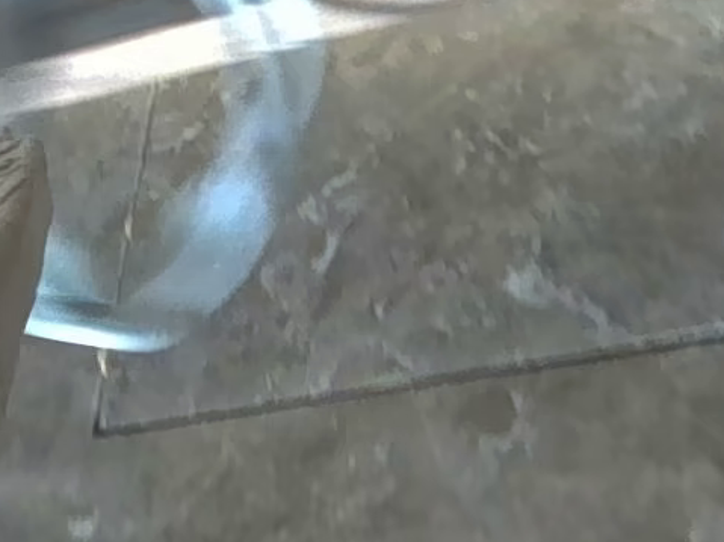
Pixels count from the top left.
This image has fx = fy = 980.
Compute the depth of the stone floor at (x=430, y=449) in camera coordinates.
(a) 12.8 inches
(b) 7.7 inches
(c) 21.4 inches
(a)
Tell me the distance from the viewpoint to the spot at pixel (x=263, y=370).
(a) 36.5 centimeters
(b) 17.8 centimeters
(a)
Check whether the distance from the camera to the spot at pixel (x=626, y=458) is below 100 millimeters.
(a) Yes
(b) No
(b)
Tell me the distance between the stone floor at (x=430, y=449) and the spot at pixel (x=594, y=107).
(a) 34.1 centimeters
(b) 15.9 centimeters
(b)
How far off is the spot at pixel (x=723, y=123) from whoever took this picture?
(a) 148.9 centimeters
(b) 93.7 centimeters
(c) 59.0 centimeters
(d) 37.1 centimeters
(d)
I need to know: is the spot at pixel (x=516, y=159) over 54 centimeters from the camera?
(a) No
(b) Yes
(a)
